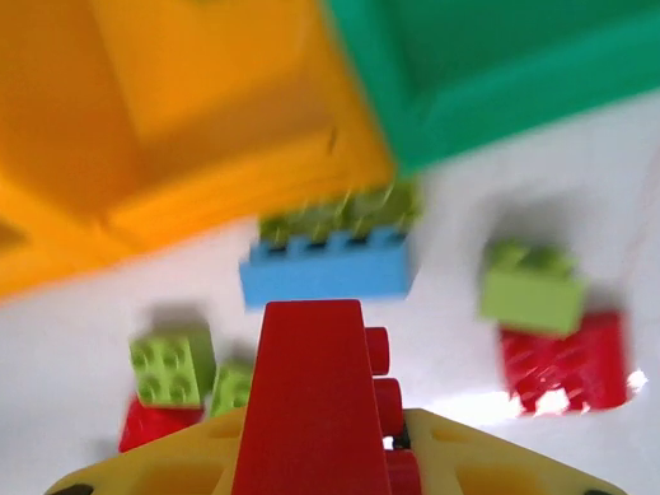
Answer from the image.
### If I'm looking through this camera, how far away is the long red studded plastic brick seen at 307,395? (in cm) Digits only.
7.0

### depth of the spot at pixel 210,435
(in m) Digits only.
0.077

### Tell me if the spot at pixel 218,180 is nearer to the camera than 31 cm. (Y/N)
Y

